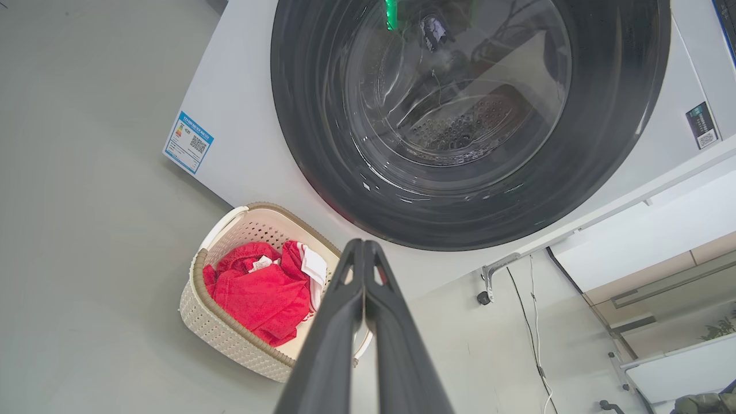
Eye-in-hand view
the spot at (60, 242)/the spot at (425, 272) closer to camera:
The spot at (60, 242)
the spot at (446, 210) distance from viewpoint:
0.436m
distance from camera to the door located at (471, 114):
0.409m
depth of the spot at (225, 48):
0.388m
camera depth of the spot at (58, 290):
0.329m
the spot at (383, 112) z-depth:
0.430m
